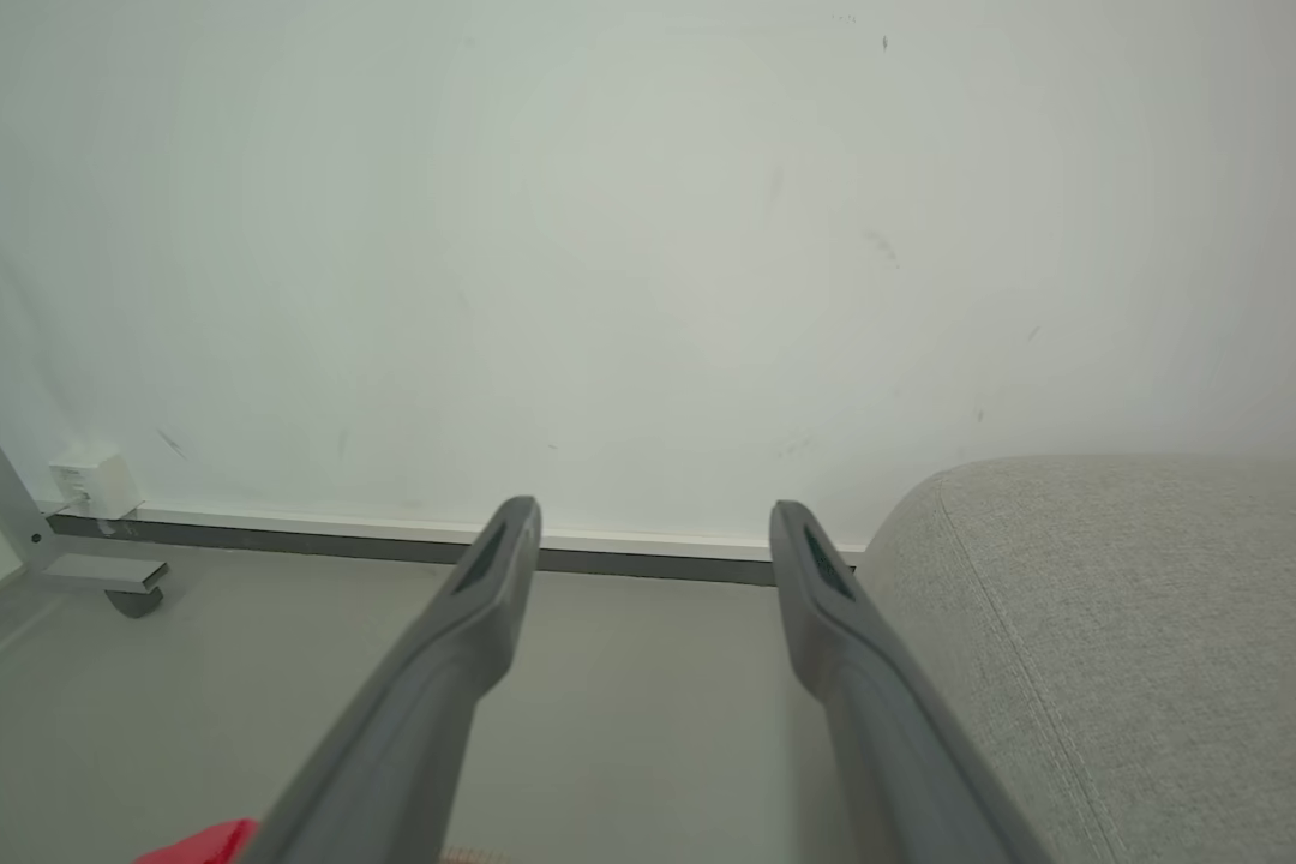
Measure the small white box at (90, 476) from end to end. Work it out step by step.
Real span ≈ 10.3 cm
Endpoints: (78, 450), (111, 518)
Span in the image = sqrt((111 - 78)^2 + (518 - 450)^2) = 76 px
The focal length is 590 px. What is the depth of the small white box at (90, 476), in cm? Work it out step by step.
Depth = focal length * real span / span in the image = 590 * 10.3 / 76 = 80.0 cm
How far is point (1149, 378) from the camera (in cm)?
57.3
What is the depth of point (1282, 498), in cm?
30.2
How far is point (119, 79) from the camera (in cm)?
55.5
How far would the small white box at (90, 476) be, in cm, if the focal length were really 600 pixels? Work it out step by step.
Depth = focal length * real span / span in the image = 600 * 10.3 / 76 = 81.3 cm
